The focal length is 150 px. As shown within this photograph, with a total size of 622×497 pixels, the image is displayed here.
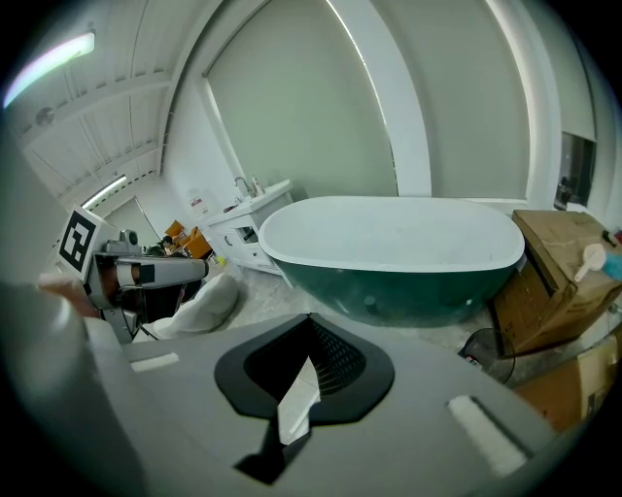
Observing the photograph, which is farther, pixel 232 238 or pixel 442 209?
pixel 232 238

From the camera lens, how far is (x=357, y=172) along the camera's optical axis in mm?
992

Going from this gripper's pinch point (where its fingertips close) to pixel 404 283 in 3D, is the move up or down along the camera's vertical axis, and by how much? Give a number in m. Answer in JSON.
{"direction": "down", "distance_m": 0.073}

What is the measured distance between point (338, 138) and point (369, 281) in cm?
98.4

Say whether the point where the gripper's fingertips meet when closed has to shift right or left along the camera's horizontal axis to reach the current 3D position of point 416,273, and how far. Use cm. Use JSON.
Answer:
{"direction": "right", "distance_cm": 30.4}

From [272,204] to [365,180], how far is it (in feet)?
2.354

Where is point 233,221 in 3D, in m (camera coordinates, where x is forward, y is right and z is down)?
(1.059, -0.607, -0.168)

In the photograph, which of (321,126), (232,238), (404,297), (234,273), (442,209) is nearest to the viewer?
(404,297)

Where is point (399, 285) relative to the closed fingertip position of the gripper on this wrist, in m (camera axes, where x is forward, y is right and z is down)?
(0.309, 0.288, 0.083)

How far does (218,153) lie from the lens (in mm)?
1349

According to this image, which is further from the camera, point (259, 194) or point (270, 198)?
point (259, 194)

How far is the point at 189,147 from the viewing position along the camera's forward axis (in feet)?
5.076

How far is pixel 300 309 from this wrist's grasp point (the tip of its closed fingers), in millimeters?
1025

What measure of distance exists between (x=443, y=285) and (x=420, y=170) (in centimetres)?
65.6

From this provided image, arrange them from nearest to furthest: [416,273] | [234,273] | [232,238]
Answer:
[416,273]
[232,238]
[234,273]

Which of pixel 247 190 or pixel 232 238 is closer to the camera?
pixel 232 238

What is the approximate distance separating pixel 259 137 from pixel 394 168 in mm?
1212

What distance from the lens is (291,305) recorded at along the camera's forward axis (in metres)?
1.091

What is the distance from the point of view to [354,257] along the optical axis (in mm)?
982

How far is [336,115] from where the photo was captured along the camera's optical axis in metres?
0.807

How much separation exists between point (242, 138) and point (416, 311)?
1.947m

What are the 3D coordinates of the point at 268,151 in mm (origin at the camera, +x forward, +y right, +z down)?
(1229, -405, -867)

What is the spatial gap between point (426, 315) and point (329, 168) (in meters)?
1.132

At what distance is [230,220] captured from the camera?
3.525 ft

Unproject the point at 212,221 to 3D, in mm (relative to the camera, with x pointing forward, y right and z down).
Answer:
(1246, -953, -207)

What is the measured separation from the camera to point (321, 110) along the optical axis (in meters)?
0.821

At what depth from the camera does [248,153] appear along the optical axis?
4.411 feet
